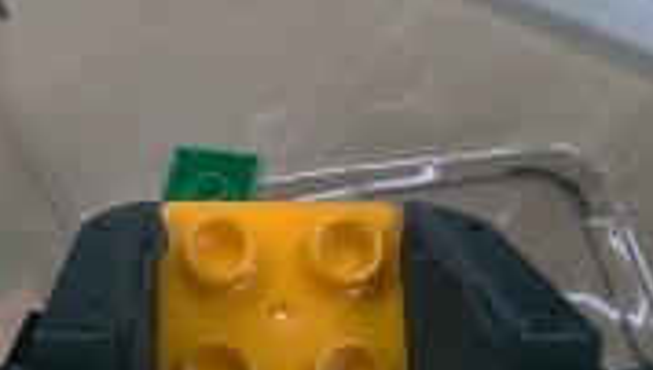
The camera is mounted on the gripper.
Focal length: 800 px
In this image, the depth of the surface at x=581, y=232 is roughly 0.307 m.
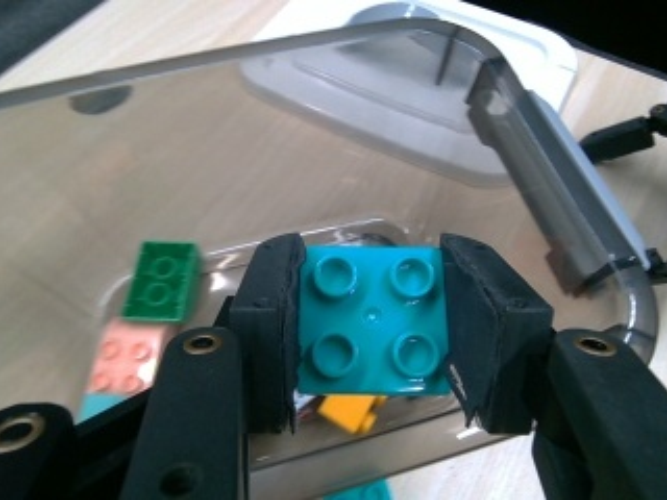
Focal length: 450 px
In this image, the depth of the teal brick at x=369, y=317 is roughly 0.103 m.
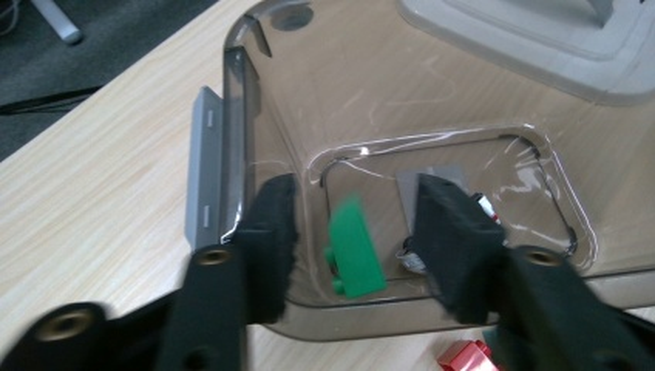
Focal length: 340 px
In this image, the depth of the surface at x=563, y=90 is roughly 0.285 m.
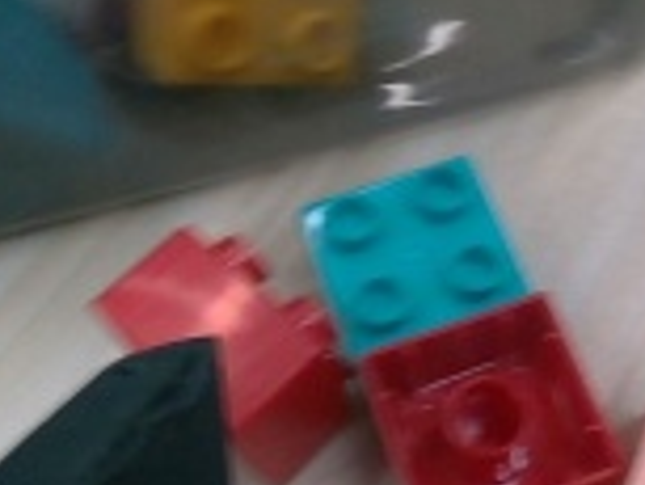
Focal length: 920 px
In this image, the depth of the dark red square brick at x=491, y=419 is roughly 0.139 m.
